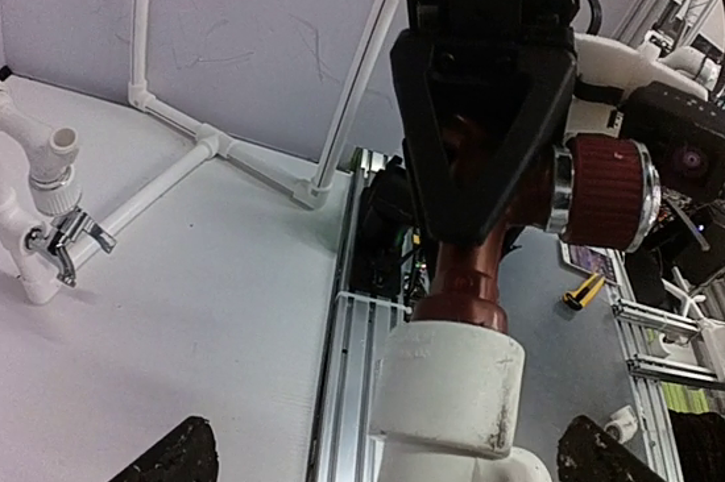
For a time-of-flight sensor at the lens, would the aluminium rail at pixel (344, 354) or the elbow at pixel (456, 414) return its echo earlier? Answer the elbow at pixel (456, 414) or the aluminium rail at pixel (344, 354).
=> The elbow.
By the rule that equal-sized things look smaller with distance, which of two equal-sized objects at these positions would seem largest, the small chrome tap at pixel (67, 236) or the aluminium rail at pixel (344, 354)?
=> The small chrome tap.
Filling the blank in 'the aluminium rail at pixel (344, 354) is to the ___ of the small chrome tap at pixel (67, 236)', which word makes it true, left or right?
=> Right.
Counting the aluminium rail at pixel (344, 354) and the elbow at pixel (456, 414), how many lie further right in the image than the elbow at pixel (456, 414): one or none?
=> None.
